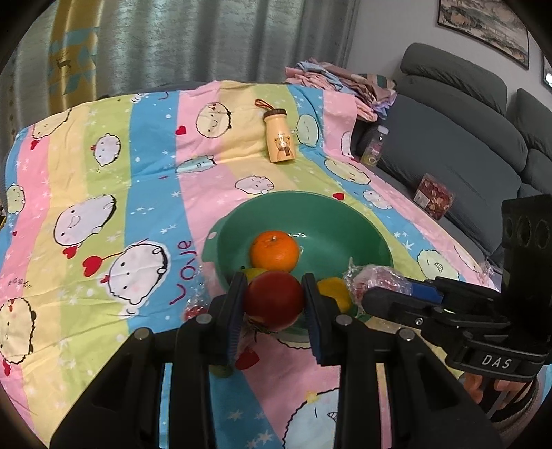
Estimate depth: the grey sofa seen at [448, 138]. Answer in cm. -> Depth: 54.0 cm.
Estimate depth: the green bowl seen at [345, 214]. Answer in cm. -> Depth: 29.5 cm.
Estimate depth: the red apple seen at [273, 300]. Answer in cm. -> Depth: 9.9 cm.
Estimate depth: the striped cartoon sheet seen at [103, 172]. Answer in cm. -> Depth: 36.7 cm.
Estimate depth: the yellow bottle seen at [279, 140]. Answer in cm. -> Depth: 50.1 cm.
